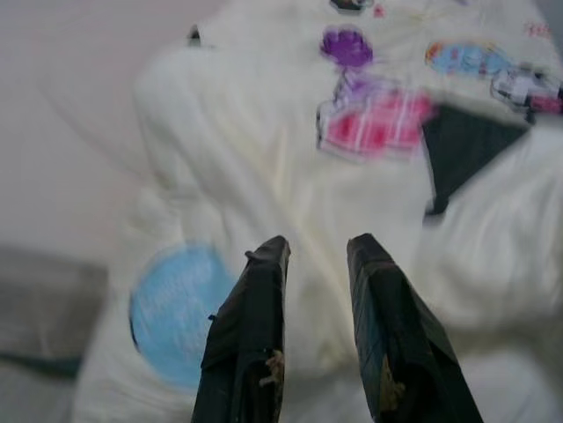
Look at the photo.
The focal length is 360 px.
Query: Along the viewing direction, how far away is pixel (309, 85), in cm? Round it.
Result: 31 cm, roughly.
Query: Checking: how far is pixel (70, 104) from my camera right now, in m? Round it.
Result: Looks like 0.51 m.
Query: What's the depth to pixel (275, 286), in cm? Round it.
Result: 8 cm or so.
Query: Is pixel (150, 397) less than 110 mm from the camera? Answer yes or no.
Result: No
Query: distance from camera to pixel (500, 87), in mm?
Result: It's 501 mm away.
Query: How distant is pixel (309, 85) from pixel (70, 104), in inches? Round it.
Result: Approximately 15 in.
